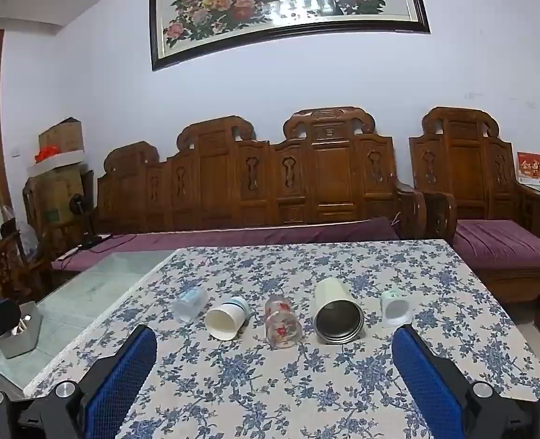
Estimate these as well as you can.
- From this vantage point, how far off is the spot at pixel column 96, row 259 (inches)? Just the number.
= 56.9
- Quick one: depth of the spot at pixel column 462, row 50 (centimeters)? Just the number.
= 125.9
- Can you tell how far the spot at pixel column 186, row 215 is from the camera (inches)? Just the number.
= 71.3
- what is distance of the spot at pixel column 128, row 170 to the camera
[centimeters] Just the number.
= 192.6
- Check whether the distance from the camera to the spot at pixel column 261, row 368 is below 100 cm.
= yes
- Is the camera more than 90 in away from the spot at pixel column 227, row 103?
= no
